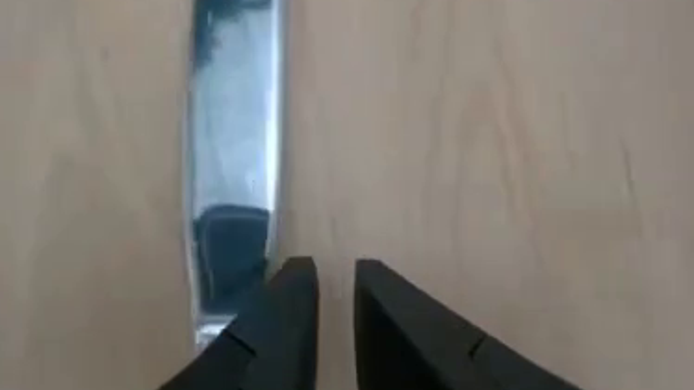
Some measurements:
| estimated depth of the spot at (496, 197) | 13.3cm. |
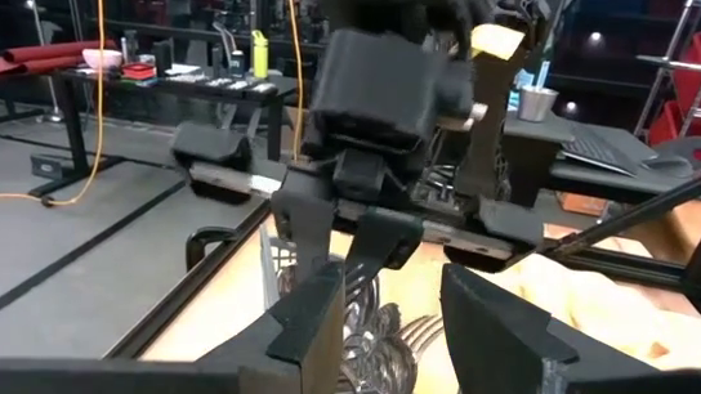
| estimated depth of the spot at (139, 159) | 336.6cm. |
